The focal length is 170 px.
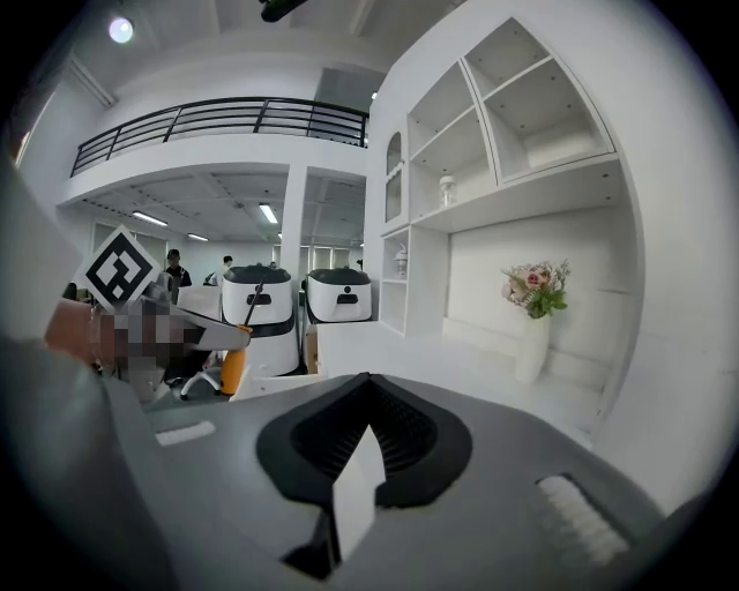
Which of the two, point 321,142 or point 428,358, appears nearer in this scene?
point 428,358

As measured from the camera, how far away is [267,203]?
8.560 ft

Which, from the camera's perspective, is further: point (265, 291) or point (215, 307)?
point (215, 307)

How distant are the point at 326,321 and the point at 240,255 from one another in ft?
17.851

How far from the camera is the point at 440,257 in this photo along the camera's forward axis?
77.9 cm

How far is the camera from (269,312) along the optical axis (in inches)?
44.25

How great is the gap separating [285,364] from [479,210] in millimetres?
1481

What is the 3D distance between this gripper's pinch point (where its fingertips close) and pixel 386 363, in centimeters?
45.9

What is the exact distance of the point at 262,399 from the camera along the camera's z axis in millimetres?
68

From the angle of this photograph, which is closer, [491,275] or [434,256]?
[491,275]

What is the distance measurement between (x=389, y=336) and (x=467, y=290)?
404 mm

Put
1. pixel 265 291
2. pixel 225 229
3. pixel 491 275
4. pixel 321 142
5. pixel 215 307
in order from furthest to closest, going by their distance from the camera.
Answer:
pixel 225 229
pixel 321 142
pixel 215 307
pixel 265 291
pixel 491 275

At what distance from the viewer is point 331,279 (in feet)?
4.227

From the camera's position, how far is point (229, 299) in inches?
39.23

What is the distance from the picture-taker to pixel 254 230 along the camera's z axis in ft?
14.248

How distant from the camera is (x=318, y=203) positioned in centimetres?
302.6

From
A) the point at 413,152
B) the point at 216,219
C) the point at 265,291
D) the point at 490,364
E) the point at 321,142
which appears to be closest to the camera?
the point at 490,364

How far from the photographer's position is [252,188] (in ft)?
8.090

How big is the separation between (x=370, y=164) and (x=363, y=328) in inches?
77.84

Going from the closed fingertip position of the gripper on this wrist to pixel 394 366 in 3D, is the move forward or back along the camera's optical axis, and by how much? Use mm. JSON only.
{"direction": "forward", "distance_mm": 400}

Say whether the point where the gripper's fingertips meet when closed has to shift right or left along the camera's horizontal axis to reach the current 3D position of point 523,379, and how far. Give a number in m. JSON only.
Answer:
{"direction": "right", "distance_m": 0.408}

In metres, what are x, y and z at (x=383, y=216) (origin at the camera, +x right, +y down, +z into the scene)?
(0.079, -0.411, 0.920)

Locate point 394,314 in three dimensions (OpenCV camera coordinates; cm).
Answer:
(14.5, 14.0, 101.0)

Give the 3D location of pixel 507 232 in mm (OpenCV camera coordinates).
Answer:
(503, -212, 523)

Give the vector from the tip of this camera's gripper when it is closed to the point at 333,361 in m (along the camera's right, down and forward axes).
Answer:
(-0.109, 0.173, 0.416)

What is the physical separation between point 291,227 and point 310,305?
100.9cm

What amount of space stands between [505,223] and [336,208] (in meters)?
3.498
